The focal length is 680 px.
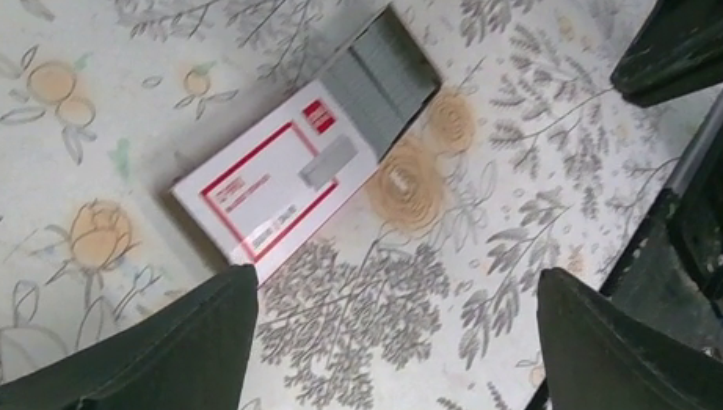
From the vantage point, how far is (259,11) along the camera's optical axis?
0.237m

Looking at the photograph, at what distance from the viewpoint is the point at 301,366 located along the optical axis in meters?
0.219

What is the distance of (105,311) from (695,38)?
7.36 inches

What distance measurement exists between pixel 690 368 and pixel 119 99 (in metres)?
0.170

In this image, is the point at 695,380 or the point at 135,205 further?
the point at 135,205

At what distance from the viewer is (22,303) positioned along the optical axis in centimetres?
17.5

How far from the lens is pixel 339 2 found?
0.261 meters

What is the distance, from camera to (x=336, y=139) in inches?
9.10

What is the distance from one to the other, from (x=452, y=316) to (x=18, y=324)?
0.152 meters

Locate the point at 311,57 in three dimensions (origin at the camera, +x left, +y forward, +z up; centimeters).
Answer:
(1.8, 24.7, 5.4)

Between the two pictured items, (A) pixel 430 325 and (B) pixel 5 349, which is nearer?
(B) pixel 5 349

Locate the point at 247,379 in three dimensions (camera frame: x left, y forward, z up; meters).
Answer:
(0.034, 0.207, -0.052)

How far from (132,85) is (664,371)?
0.170 meters

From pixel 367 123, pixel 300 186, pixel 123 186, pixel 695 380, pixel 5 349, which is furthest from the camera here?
pixel 367 123

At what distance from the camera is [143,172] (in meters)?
0.200

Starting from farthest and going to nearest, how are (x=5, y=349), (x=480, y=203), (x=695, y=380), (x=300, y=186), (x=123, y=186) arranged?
(x=480, y=203), (x=300, y=186), (x=123, y=186), (x=5, y=349), (x=695, y=380)

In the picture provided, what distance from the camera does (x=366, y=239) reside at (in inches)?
9.66

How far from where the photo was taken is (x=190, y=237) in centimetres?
20.5

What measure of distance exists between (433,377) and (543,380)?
2.62 inches

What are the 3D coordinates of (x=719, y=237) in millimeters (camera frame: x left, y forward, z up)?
(-220, 398, -20)

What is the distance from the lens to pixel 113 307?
18.8cm

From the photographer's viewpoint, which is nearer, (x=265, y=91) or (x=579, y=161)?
(x=265, y=91)

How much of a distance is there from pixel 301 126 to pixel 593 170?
0.189 meters
